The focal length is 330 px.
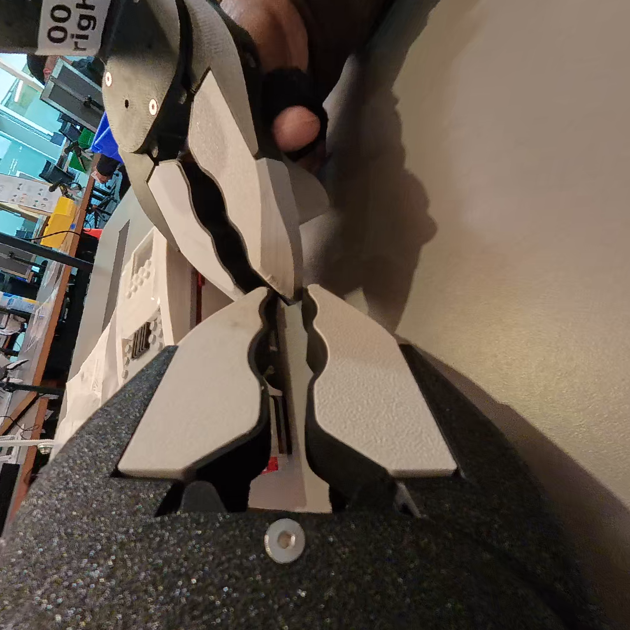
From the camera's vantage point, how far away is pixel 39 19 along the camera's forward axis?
119 millimetres

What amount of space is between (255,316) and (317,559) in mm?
71

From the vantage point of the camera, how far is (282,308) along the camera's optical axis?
0.736 feet

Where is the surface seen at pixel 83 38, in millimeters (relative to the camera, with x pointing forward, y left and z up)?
(138, 103, 122)

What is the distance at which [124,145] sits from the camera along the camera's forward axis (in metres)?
0.16

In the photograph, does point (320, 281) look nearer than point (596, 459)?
No

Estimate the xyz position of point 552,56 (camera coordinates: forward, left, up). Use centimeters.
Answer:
(15.3, -10.1, 11.2)

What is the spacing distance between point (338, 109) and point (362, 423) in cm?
24.9

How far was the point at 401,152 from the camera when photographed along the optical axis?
195 millimetres

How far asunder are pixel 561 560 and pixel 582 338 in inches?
3.39

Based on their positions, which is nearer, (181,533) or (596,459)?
(181,533)

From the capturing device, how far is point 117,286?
51.7 cm

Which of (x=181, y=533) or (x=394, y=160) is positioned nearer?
(x=181, y=533)

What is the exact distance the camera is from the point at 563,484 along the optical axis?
0.11 m

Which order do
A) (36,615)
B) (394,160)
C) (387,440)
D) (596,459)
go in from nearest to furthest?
(36,615) → (387,440) → (596,459) → (394,160)

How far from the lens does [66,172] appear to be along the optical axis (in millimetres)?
4491

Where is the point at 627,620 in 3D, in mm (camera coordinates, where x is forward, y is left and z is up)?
(94, -81, -80)

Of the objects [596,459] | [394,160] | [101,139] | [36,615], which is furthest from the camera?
[101,139]

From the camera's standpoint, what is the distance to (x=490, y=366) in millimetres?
133

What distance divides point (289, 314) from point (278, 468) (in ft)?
0.30

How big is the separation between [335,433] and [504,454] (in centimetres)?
3.4

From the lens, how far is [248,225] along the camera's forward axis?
127 millimetres

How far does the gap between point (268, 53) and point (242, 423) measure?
0.18m
